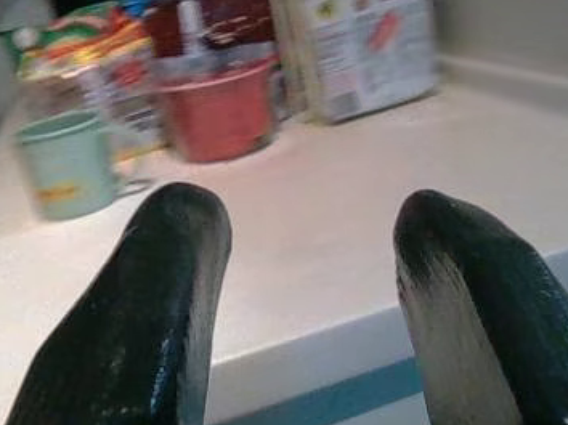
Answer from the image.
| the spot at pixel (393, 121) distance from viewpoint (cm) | 62.3 |
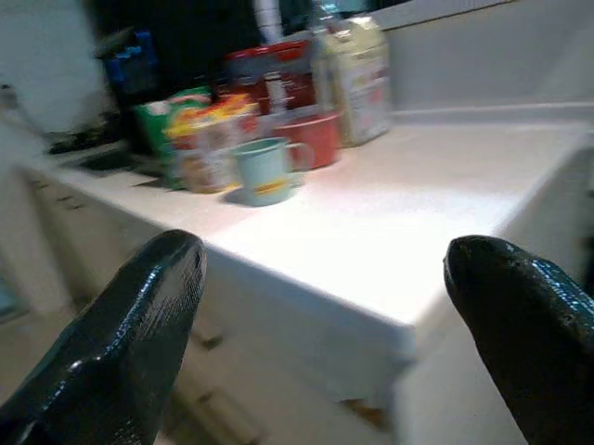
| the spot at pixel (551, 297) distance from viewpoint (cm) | 6.6 |
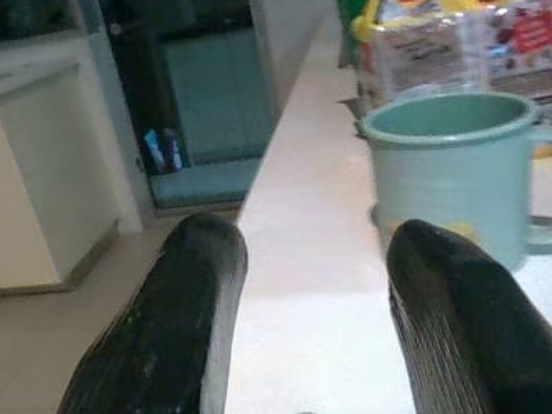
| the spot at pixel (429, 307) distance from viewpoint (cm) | 7.9 |
